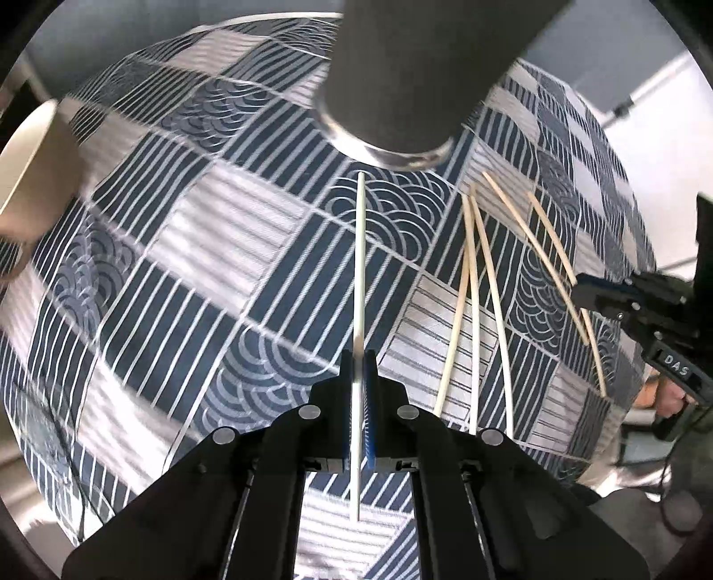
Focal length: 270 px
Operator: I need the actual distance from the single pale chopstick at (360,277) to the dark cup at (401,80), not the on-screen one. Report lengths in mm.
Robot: 105 millimeters
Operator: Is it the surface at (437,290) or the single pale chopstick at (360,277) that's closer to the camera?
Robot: The single pale chopstick at (360,277)
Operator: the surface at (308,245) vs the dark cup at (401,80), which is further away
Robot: The surface at (308,245)
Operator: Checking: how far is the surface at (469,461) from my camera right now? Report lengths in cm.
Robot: 6.2 centimeters
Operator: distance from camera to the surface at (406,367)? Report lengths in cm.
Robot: 15.0 centimeters
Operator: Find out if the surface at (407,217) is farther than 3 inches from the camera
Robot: Yep
